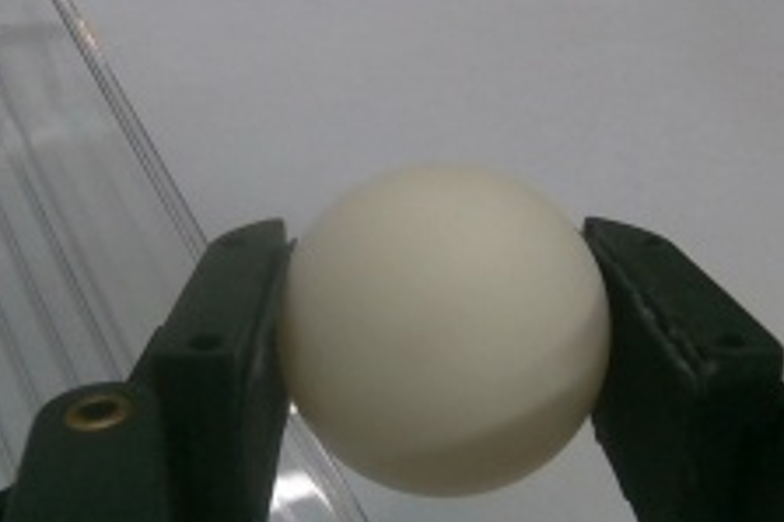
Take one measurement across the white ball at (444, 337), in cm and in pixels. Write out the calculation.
Real size ≈ 3.4 cm
Opposite edges: (444, 166), (444, 492)
Size in pixels = 492 − 166 = 326 px
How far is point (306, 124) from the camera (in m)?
0.27
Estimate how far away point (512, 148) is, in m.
0.29
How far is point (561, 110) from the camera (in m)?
0.32
